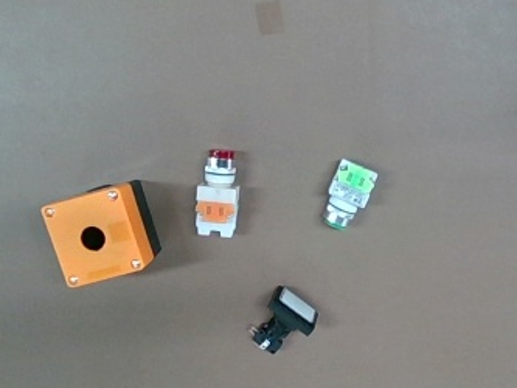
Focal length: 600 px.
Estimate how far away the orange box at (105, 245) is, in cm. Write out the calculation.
Physical span ≈ 7.8 cm
Edge pixels: (89, 192), (115, 277)
Span in pixels = √((115 - 89)² + (277 - 192)²) = 89 px
Distance from the camera = focal length × physical span / span in pixels = 600 × 7.8 / 89 = 52.6 cm
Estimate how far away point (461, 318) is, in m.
0.62
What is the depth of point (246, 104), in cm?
57.7
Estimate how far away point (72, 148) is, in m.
0.58
